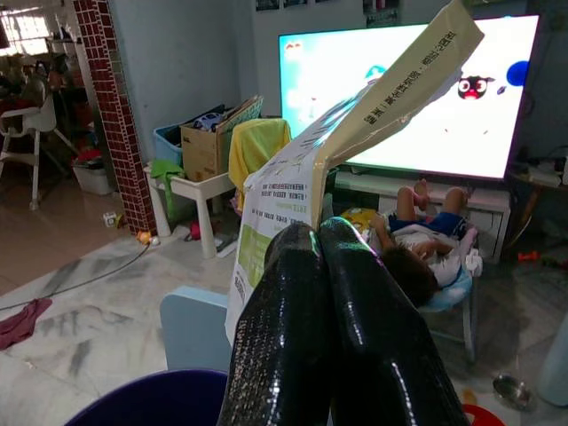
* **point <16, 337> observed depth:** 131.8 cm
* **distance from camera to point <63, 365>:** 119.0 cm
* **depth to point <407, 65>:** 10.4 cm
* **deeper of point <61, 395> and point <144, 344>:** point <144, 344>
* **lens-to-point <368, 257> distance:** 7.2 cm
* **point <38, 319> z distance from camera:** 141.1 cm
